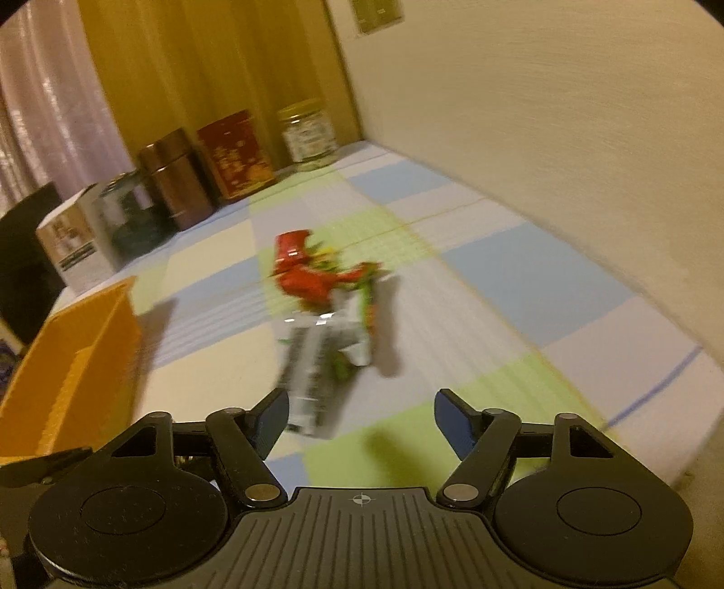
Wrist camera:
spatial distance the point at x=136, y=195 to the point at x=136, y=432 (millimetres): 649
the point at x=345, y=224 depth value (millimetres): 420
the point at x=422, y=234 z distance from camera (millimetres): 358
